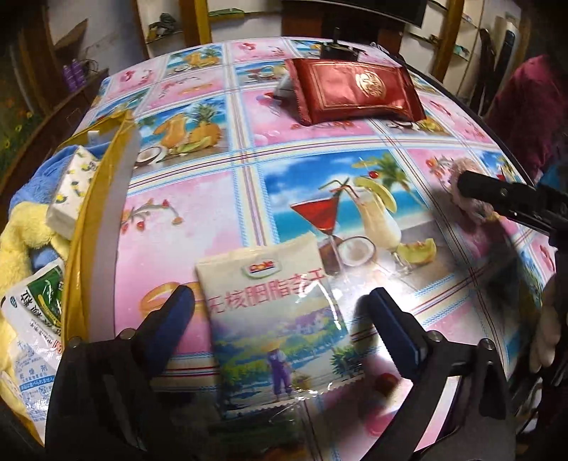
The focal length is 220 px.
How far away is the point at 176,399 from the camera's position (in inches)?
3.21

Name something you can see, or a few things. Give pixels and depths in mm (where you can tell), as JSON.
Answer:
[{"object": "tissue pack", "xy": [73, 192]}, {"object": "white snack pouch", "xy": [277, 319], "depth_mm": 105}, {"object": "blue towel", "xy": [32, 181]}, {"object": "yellow box", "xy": [107, 199], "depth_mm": 116}, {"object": "white packet", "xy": [32, 319]}, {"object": "yellow cloth", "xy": [21, 234]}]

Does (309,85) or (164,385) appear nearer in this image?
(164,385)

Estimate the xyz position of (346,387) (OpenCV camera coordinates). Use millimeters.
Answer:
(33, 78, 87)

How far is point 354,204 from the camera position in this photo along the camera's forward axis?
0.146m

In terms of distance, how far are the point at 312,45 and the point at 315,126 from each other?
15.16 inches

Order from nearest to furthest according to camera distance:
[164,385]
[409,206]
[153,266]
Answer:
[164,385] < [153,266] < [409,206]

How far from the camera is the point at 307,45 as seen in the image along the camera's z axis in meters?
0.370

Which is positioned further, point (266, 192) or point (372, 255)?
point (266, 192)

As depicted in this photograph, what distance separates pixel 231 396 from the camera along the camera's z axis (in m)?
0.085

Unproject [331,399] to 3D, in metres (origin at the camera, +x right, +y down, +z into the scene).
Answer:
(0.025, 0.083, 0.084)

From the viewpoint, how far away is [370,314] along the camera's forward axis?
104 mm

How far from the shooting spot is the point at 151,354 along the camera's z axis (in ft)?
0.202

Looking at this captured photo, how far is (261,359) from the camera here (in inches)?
3.73

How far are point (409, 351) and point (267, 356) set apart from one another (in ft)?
0.216

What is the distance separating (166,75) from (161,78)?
13 millimetres

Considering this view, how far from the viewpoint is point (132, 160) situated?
0.538 feet

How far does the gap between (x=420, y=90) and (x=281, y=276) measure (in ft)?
1.427
